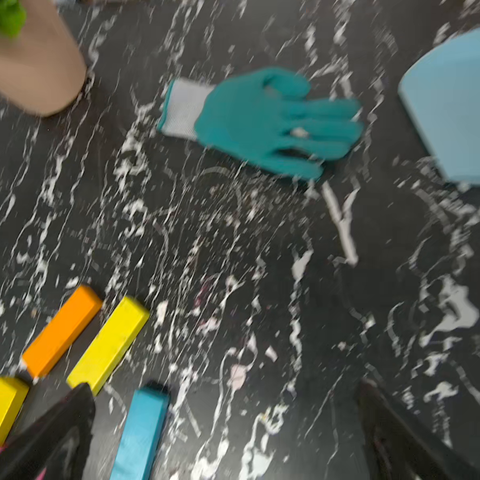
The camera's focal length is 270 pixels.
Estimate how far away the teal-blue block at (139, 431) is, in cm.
22.4
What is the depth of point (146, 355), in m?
0.262
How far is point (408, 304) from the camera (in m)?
0.228
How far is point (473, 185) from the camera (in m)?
0.243
